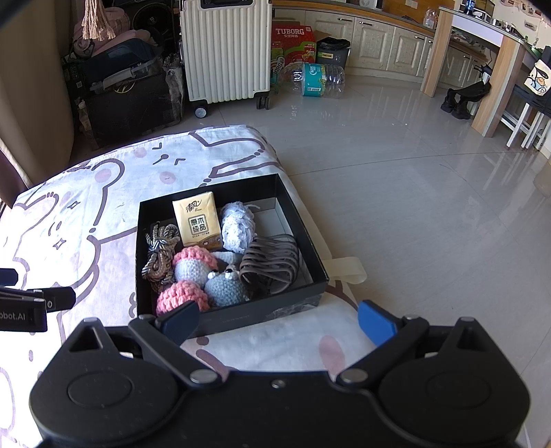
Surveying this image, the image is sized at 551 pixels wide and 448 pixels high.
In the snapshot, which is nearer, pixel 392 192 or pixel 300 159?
pixel 392 192

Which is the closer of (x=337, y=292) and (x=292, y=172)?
(x=337, y=292)

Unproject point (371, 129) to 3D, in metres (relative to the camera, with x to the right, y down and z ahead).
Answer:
(0.375, -0.454, 0.946)

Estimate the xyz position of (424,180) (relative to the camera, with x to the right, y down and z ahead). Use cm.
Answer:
(49.2, -20.3, 76.5)

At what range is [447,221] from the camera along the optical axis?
25.76 inches

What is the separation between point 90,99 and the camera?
66.4 centimetres

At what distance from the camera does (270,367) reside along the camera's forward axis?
256 millimetres

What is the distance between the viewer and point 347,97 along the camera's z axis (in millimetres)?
1161

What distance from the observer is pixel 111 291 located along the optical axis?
0.970 ft

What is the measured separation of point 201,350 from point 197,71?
975 millimetres

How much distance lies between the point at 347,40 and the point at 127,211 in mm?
1406

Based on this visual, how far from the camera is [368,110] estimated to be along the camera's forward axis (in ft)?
3.537

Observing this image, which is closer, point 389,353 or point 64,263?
point 389,353

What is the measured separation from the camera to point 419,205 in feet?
2.254

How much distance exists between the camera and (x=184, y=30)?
0.652 meters

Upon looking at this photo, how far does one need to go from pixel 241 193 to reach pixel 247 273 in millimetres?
141

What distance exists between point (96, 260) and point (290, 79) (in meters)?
1.204

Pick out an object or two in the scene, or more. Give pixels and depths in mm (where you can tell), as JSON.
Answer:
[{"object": "yellow tissue packet", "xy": [198, 224], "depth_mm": 313}, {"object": "pink crocheted ball", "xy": [177, 298]}, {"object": "black rectangular cardboard box", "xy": [238, 315], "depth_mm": 250}, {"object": "pale blue crocheted ball", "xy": [238, 226], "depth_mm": 313}]
